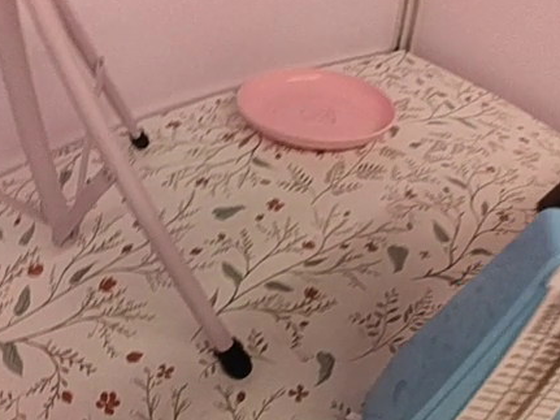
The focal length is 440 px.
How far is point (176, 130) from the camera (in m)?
0.502
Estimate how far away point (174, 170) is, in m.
0.447
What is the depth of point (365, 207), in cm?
42.7
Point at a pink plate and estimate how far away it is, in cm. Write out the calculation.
Position in the image: (308, 108)
Edge pixels: (238, 104), (394, 114)
Size in the image = sqrt((394 - 238)^2 + (114 - 104)^2) = 156 px
Actual size: about 19.3 cm
Distance from the camera = focal length * actual size / size in the image = 440 * 19.3 / 156 = 54.4 cm
